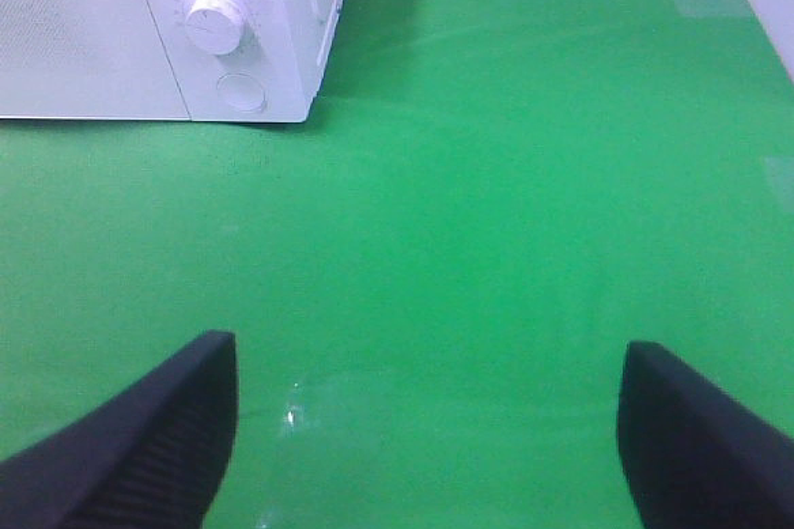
Need the left-right offset of the round button at (x=239, y=89) wrt the fingertips.
left 5.4 inches
Say how the jaws should travel, in their own frame, to arrive at the microwave at (x=146, y=12).
left 7.4 inches, then up 1.1 inches, then forward 15.0 inches
How far ahead of the fingertips, in the direction they point, is the round button at (x=239, y=89)?
15.9 inches
